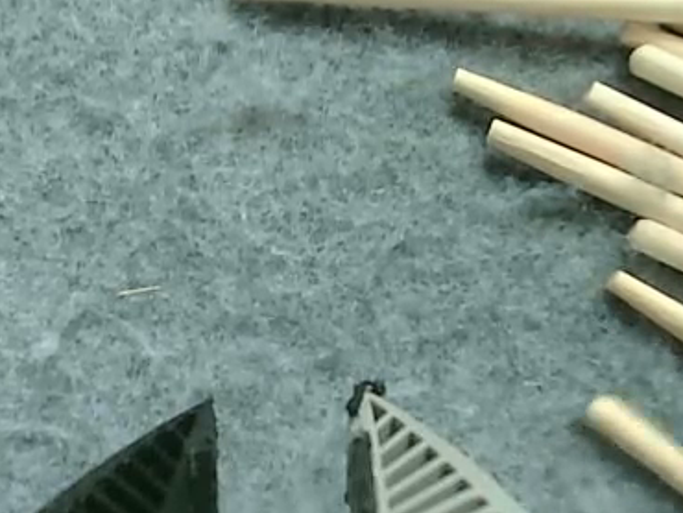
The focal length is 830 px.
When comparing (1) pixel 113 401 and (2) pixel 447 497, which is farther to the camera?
(1) pixel 113 401

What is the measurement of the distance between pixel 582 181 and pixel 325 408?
0.058m

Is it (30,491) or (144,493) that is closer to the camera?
(144,493)

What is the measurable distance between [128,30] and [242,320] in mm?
58

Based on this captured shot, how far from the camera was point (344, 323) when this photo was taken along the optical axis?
14.4 centimetres

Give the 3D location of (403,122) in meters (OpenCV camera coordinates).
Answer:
(0.011, -0.024, 0.152)

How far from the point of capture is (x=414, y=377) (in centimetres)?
14.3

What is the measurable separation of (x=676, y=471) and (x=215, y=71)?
0.104m

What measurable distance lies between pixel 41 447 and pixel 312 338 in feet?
0.165

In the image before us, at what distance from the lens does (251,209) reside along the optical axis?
0.484 ft

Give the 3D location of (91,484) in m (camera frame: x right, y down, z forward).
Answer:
(-0.031, 0.029, 0.101)

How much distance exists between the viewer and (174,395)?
14.0cm

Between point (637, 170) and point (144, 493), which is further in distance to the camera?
point (637, 170)

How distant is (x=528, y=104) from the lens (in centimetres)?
14.9

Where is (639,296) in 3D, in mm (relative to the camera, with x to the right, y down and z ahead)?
(49, 7, 144)

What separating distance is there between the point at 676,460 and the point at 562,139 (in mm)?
56

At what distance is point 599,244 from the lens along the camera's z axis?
14.9 centimetres

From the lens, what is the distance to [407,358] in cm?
14.3

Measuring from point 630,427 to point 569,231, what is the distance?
1.35 inches

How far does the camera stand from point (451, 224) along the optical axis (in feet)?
0.488

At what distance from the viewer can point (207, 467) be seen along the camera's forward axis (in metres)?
0.113
